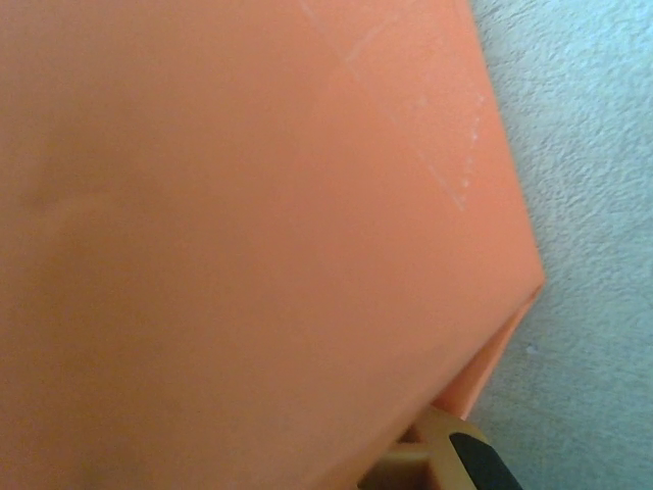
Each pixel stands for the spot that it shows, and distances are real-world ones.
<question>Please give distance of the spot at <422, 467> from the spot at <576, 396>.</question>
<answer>Approx. 2.6 cm.</answer>
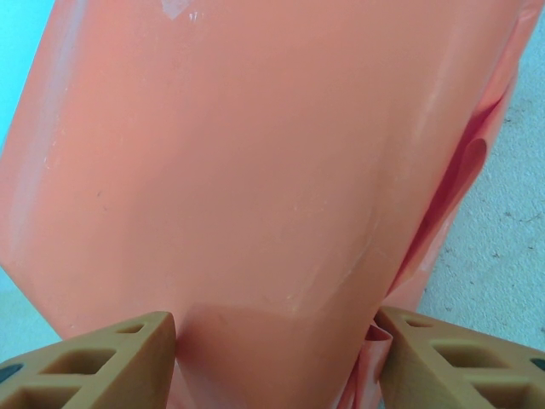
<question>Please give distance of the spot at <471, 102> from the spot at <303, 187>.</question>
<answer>Approx. 3.7 cm.</answer>
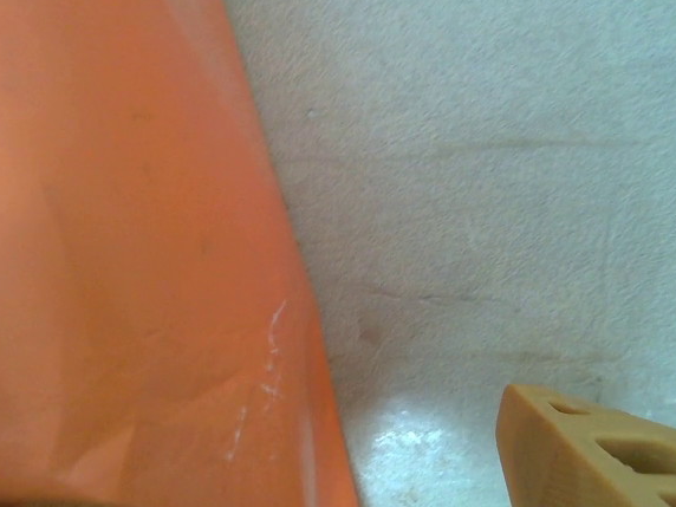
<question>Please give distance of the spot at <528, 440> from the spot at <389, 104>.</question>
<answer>Approx. 6.9 cm.</answer>
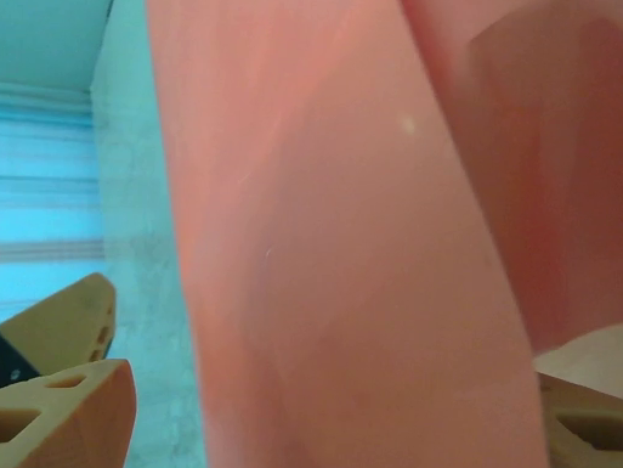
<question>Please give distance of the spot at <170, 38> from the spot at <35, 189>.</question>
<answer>Approx. 61.0 cm.</answer>
